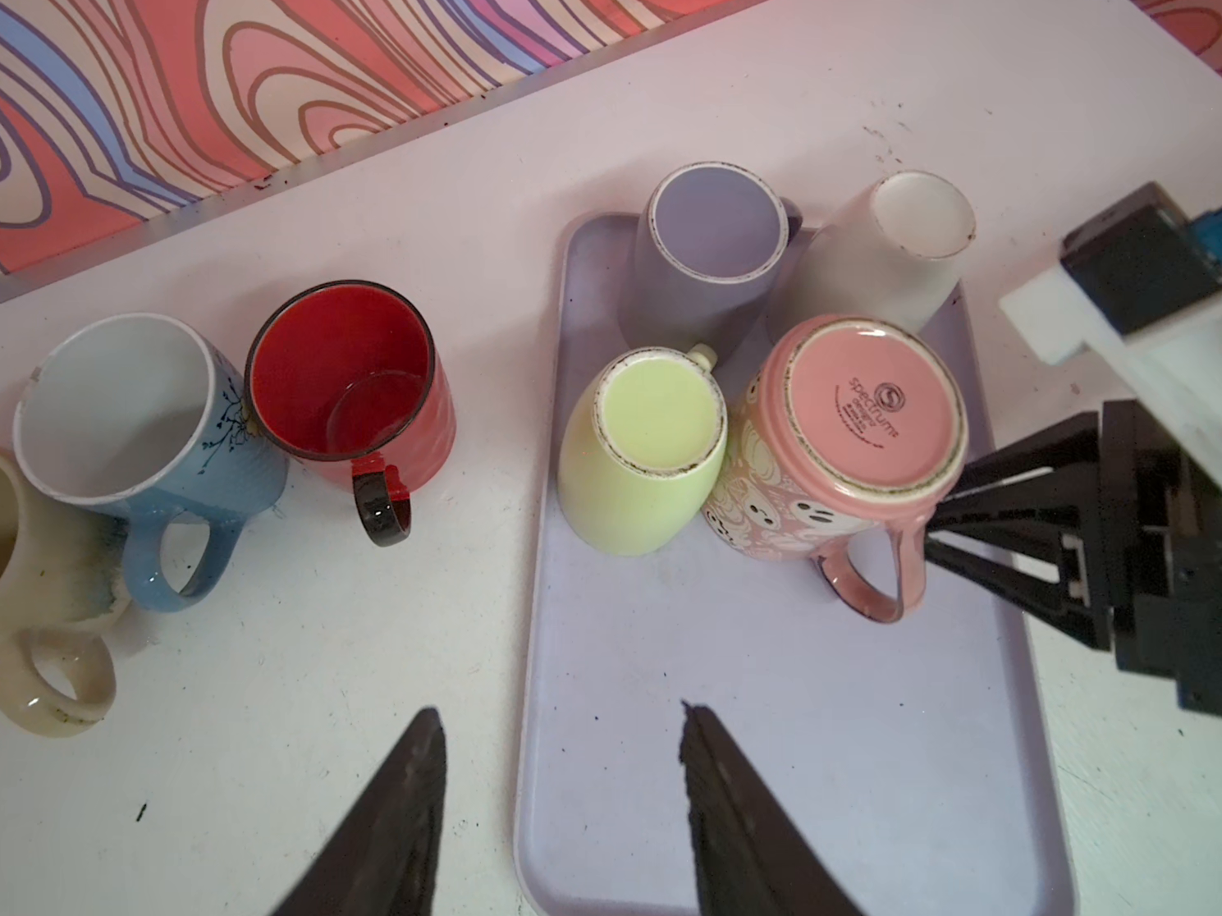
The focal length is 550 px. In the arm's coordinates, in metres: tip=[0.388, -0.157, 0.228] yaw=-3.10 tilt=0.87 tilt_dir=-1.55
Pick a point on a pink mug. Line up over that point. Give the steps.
Pink mug: at (846, 423)
Where the gripper would land: (550, 706)
Gap right in the image ≈ 0.118 m
Gap up in the image ≈ 0.099 m
Image right, in the arm's axes = (cos(yaw), sin(yaw)) = (cos(-3.10), sin(-3.10)) = (-0.999, -0.042)
Image up, in the arm's axes = (-sin(yaw), cos(yaw)) = (0.042, -0.999)
Move = gap right · image right + gap up · image up = 0.118 · (-0.999, -0.042) + 0.099 · (0.042, -0.999) = (-0.114, -0.104) m
Target = tip + move = (0.388, -0.157) + (-0.114, -0.104) = (0.274, -0.261) m
Distance to move = √((-0.114)² + (-0.104)²) = 0.154 m
Lined up to begin with (within 0.02 m)? 0.154 ≥ 0.02, so no
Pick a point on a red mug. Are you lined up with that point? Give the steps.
Red mug: at (348, 389)
Where the gripper would land: (550, 706)
Gap right in the image ≈ -0.124 m
Gap up in the image ≈ 0.165 m
Image right, in the arm's axes = (cos(yaw), sin(yaw)) = (cos(-3.10), sin(-3.10)) = (-0.999, -0.042)
Image up, in the arm's axes = (-sin(yaw), cos(yaw)) = (0.042, -0.999)
Move = gap right · image right + gap up · image up = -0.124 · (-0.999, -0.042) + 0.165 · (0.042, -0.999) = (0.131, -0.160) m
Target = tip + move = (0.388, -0.157) + (0.131, -0.160) = (0.519, -0.317) m
Distance to move = √(0.131² + (-0.160)²) = 0.207 m
Lined up (within 0.02 m)? 0.207 ≥ 0.02, so no
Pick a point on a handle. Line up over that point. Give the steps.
Handle: at (30, 700)
Where the gripper would land: (550, 706)
Gap right in the image ≈ -0.211 m
Gap up in the image ≈ 0.006 m
Image right, in the arm's axes = (cos(yaw), sin(yaw)) = (cos(-3.10), sin(-3.10)) = (-0.999, -0.042)
Image up, in the arm's axes = (-sin(yaw), cos(yaw)) = (0.042, -0.999)
Move = gap right · image right + gap up · image up = -0.211 · (-0.999, -0.042) + 0.006 · (0.042, -0.999) = (0.211, 0.003) m
Target = tip + move = (0.388, -0.157) + (0.211, 0.003) = (0.599, -0.154) m
Distance to move = √(0.211² + 0.003²) = 0.211 m
Lined up to begin with (within 0.02 m)? 0.211 ≥ 0.02, so no
